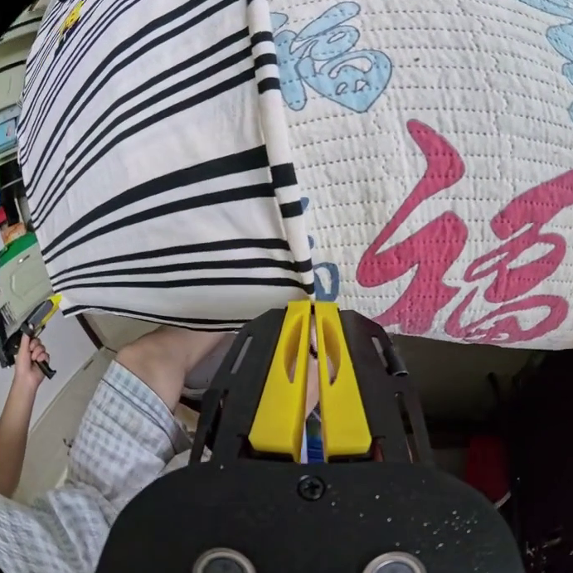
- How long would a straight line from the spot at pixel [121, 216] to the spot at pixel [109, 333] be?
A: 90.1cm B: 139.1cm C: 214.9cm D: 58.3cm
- C: 214.9cm
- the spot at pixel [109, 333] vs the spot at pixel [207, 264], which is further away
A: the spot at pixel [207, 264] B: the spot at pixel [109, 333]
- B: the spot at pixel [109, 333]
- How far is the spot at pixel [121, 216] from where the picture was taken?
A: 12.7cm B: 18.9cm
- B: 18.9cm
